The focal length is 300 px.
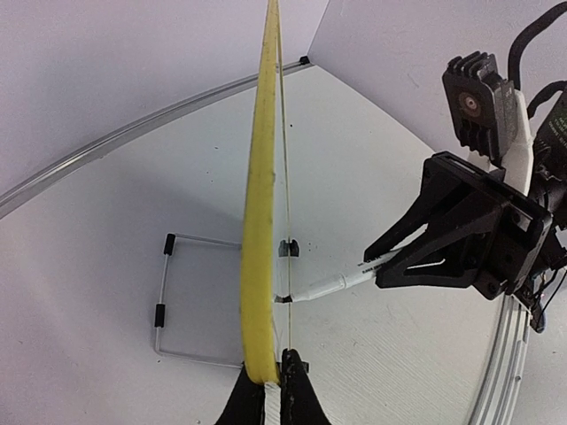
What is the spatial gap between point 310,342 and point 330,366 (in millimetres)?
41

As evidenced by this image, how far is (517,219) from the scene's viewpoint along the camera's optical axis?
0.14 m

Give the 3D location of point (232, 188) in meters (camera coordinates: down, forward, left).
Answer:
(-0.028, 0.450, 0.065)

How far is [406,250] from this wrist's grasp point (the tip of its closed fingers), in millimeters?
98

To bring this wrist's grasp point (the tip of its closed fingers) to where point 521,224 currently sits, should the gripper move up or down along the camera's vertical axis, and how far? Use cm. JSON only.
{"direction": "up", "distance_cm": 4.1}

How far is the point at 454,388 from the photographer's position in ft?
1.14

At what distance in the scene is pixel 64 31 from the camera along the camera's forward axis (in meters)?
0.28

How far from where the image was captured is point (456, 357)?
37.9 centimetres

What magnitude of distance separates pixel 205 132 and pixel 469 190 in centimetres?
43.9

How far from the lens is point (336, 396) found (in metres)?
0.31

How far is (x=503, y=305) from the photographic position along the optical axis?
18.33 inches

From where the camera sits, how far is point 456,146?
695 millimetres

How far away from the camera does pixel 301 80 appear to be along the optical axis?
711 millimetres

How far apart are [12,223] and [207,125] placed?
14.30 inches

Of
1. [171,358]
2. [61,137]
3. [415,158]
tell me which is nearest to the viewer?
[171,358]

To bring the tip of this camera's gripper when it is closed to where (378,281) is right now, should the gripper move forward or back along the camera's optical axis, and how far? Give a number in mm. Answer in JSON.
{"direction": "forward", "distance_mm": 62}

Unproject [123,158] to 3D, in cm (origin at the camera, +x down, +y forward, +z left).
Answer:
(-7.5, 42.5, 23.7)

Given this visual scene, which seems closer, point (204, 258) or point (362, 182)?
point (204, 258)

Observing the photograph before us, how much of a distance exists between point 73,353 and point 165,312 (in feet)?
0.40

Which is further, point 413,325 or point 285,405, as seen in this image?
point 413,325

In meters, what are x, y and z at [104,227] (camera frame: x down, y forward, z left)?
(0.027, 0.354, 0.225)

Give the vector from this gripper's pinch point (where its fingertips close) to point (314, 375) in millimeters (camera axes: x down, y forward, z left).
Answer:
(150, 227, -45)

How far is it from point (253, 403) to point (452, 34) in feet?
2.60

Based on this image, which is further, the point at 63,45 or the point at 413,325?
the point at 413,325

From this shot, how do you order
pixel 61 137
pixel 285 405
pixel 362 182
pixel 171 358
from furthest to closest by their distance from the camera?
1. pixel 362 182
2. pixel 61 137
3. pixel 171 358
4. pixel 285 405

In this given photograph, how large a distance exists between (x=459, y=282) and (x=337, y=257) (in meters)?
0.27

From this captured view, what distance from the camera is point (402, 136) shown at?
69.1 cm
